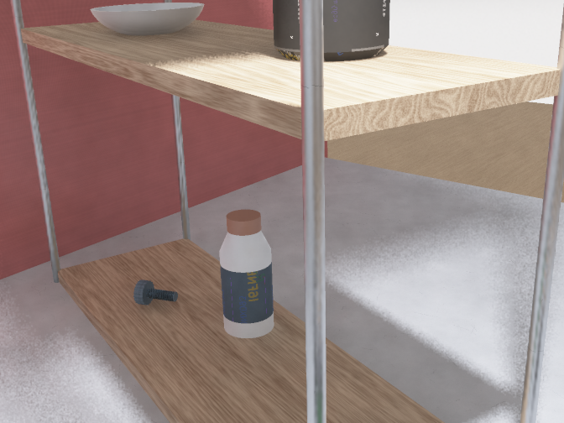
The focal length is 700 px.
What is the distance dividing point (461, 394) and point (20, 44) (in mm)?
519

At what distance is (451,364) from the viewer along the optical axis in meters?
0.602

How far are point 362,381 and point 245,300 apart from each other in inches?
4.86

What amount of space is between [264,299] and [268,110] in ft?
1.080

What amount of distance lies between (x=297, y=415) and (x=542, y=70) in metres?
0.299

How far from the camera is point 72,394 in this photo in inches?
22.62

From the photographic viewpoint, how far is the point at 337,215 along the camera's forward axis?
3.114 ft

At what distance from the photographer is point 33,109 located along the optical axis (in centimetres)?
71.0

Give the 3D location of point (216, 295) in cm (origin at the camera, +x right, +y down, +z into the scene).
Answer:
(-6.6, 8.5, 70.6)

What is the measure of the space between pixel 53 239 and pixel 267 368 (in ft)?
1.020

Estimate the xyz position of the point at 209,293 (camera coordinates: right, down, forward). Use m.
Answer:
(-0.074, 0.083, 0.712)

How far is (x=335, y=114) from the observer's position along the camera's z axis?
0.292 metres

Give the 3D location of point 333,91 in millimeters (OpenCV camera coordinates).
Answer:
(24, -55, 324)

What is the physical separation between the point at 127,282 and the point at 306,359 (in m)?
0.452

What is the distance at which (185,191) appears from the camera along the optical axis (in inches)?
32.70

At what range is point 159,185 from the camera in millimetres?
941

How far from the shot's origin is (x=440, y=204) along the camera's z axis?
0.978 m

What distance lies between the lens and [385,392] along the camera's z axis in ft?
1.787
